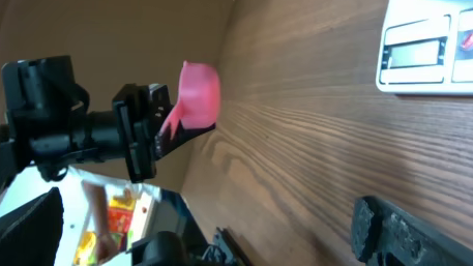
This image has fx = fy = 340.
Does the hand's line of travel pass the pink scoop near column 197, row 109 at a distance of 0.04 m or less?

No

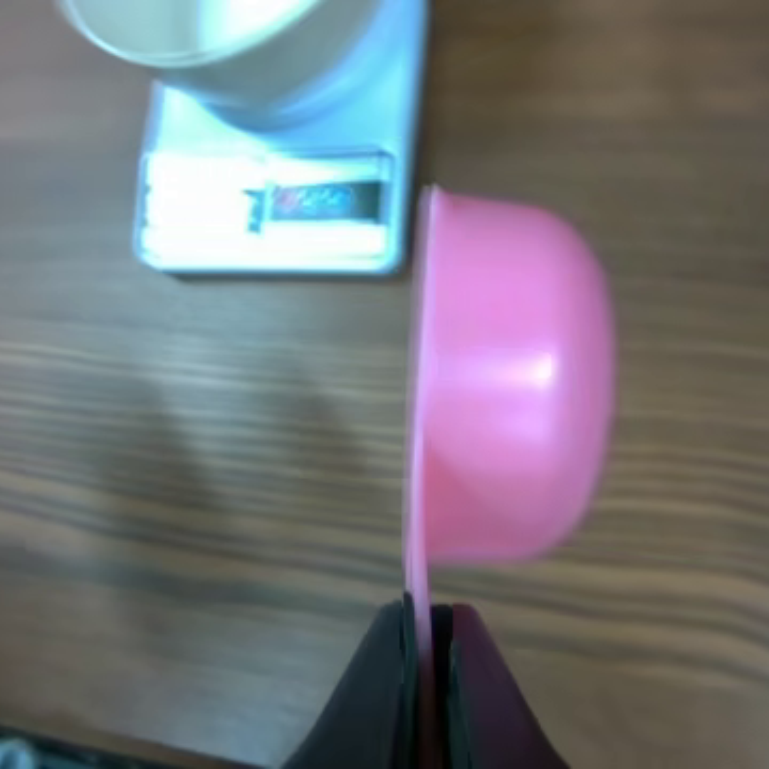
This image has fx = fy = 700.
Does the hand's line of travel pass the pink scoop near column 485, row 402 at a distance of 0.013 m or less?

No

